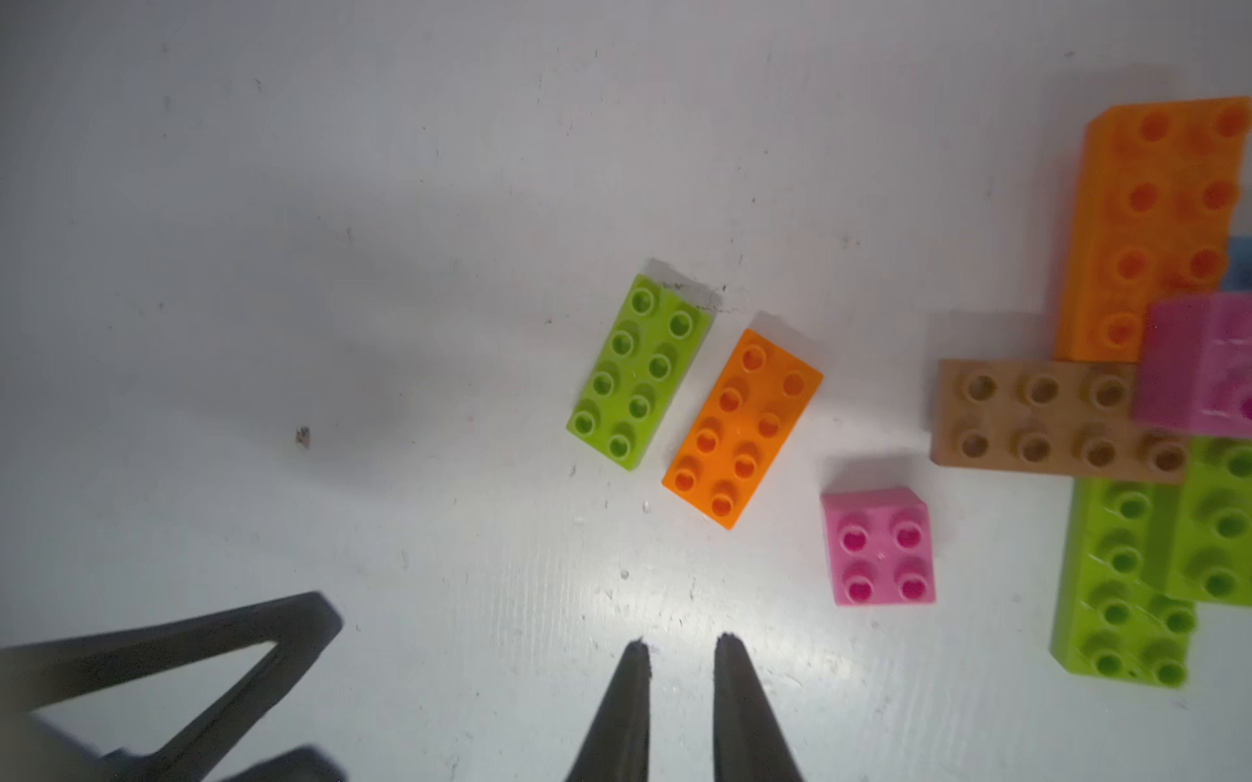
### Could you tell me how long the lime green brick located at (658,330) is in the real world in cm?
Roughly 6.3 cm.

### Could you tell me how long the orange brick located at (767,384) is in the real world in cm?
Roughly 6.2 cm.

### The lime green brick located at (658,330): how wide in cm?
Roughly 3.1 cm.

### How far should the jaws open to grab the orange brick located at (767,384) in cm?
Roughly 3.0 cm.

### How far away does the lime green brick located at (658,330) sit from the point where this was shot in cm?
Roughly 16.0 cm.

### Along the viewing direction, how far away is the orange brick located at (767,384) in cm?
Roughly 15.3 cm.

